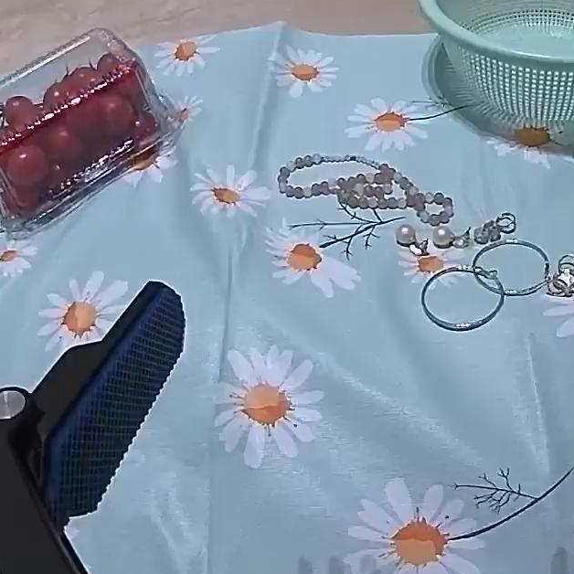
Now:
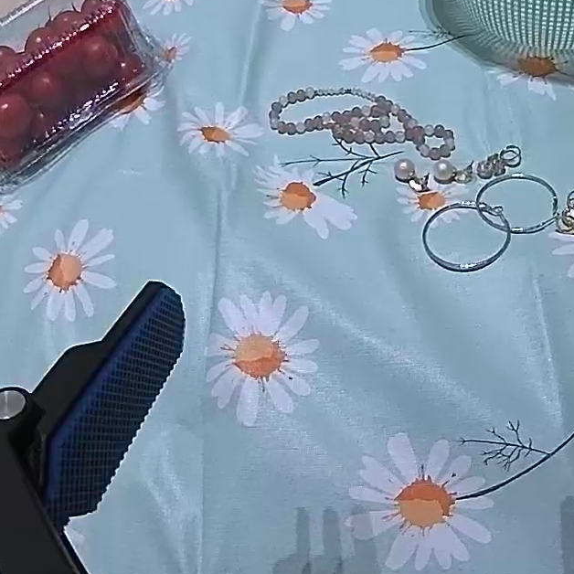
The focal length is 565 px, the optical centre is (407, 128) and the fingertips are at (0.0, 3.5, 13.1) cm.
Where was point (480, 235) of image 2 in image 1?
[476, 297]
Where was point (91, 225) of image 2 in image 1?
[106, 276]
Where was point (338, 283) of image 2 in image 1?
[341, 340]
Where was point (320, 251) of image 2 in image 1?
[325, 309]
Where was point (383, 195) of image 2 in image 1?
[385, 258]
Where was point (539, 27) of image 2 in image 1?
[535, 100]
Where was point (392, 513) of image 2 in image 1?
[388, 551]
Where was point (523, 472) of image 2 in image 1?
[512, 515]
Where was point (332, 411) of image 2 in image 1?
[333, 457]
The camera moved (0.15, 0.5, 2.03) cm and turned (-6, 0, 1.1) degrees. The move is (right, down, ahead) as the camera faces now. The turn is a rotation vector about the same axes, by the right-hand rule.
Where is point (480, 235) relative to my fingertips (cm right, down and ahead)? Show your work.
Match in image 1: (476, 297)
Lens distortion: small
Without the rotation = (476, 297) rotated by (6, 0, -1.1) degrees = (477, 233)
Shift in x = 477 - 480 = -3 px, too small to triangulate
Depth ~ 28.2 cm
Right of the camera = (x - centre x) * depth / focal length = (480 - 407) * 28.2 / 565 = 3.6 cm
Down from the camera = (y - centre y) * depth / focal length = (235 - 128) * 28.2 / 565 = 5.3 cm
From the fingertips = (right, down, depth) - fingertips = (3.6, 5.3, 28.2) - (0.0, 3.5, 13.1) = (3.6, 1.8, 15.1) cm
Between the fingers? no
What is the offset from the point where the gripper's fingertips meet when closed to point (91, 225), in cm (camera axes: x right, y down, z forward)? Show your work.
Match in image 1: (106, 276)
Lens distortion: significant, but it mostly cancels in the depth
Without the rotation = (106, 276) rotated by (6, 0, -1.1) degrees = (115, 220)
Shift in x = 115 - 91 = 24 px
Pixels from centre = 115 - 407 = -292 px
Depth = (focal length * move right - pixels from centre * move ahead) / shift = (565 * 0.15 - (-292) * 2.03) / 24 = (84.75 - (-592.76)) / 24 = 677.51 / 24 = 28.2 cm
Right of the camera ~ -18.0 cm
Down from the camera ~ 5.5 cm
From the fingertips = (right, down, depth) - fingertips = (-18.0, 5.5, 28.2) - (0.0, 3.5, 13.1) = (-18.0, 2.0, 15.1) cm
Between the fingers? no
